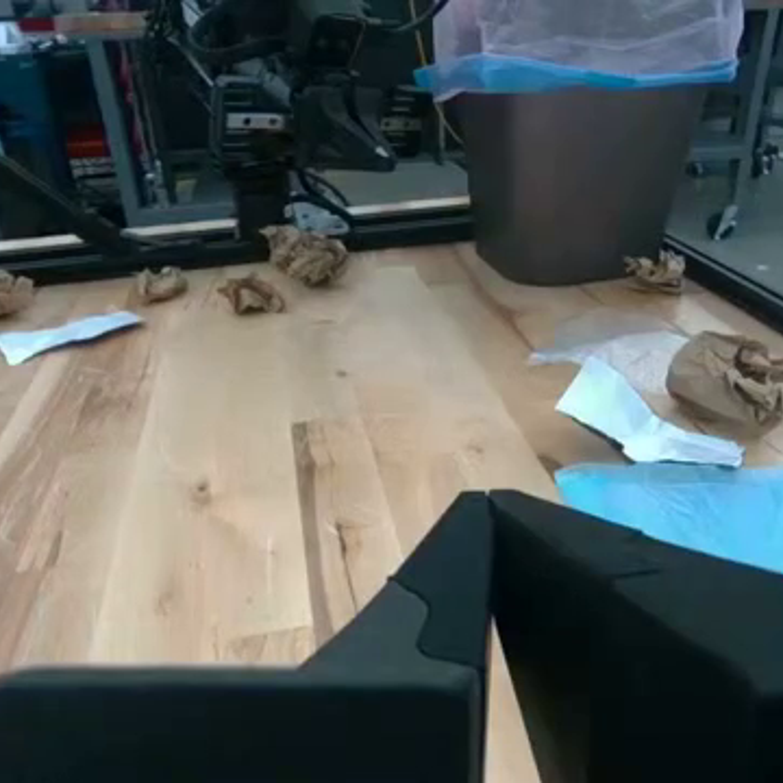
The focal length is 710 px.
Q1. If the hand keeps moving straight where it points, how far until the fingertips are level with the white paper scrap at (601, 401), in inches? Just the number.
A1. 11.5

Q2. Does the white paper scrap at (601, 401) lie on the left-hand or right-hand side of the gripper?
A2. right

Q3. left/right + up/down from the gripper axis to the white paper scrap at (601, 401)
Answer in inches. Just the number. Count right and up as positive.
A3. (3.8, -3.6)

